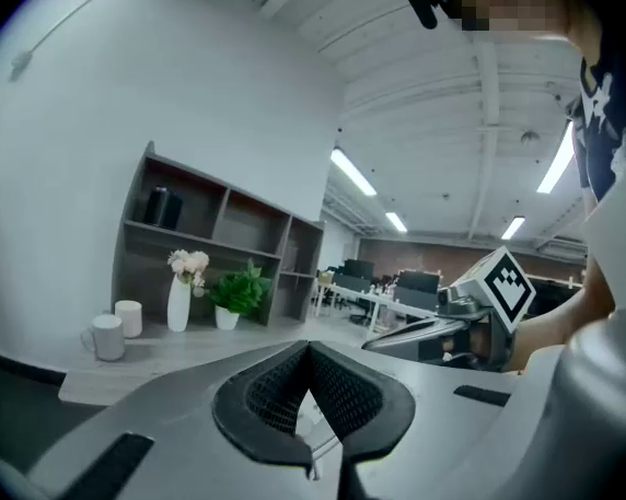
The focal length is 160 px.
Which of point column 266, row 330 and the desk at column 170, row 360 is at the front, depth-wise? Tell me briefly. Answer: The desk at column 170, row 360, it seems.
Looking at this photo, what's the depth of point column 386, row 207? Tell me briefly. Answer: About 12.6 feet.
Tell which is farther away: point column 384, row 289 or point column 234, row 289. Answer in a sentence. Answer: I'd go with point column 384, row 289.
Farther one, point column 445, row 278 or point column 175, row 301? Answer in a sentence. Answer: Point column 445, row 278 is farther.
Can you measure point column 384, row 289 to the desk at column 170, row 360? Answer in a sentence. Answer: That's roughly 9.8 feet.
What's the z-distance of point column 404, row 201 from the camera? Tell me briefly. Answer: Approximately 11.4 feet.
